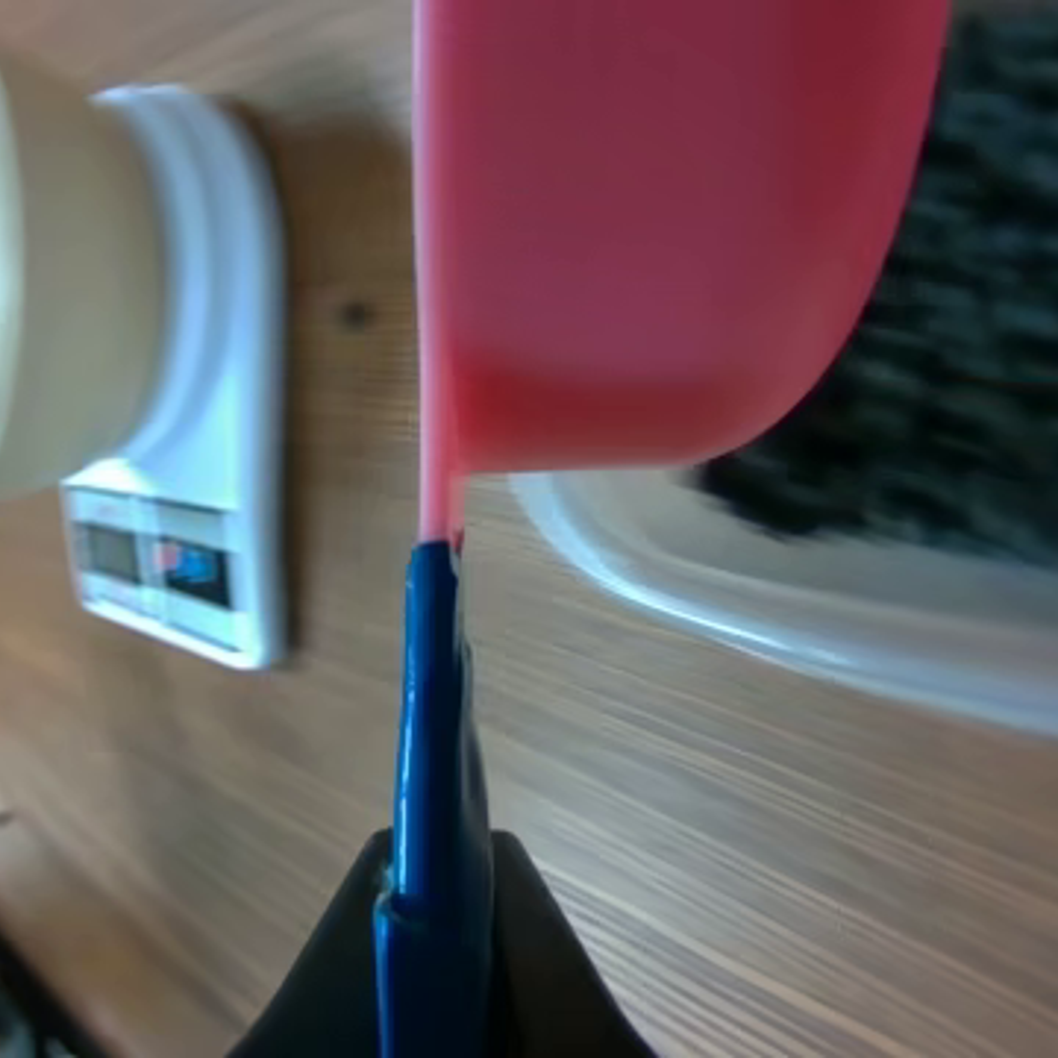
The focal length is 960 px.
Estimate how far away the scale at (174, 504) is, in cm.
37.4
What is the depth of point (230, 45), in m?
0.370
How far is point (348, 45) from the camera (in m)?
0.318
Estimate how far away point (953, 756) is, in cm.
19.6
